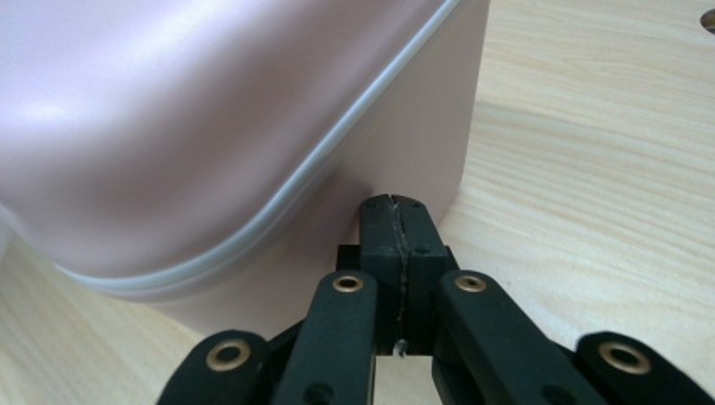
pixel (145, 198) distance from lens (centimeters) = 7
pixel (274, 174) distance from lens (centimeters) = 7
pixel (624, 331) distance from lens (centimeters) = 16
pixel (528, 309) distance from lens (centimeters) = 17
pixel (240, 117) distance from lens (centimeters) = 7
pixel (135, 294) distance from lens (centimeters) = 8
